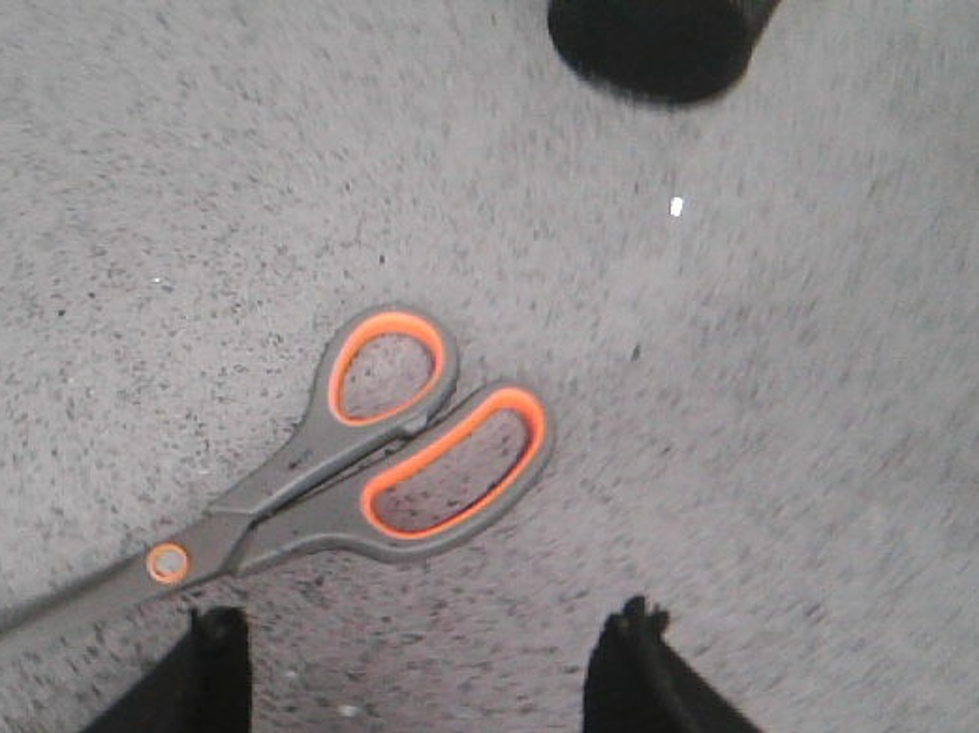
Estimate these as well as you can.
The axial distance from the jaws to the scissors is 142mm.
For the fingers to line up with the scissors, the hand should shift 34mm to the left.
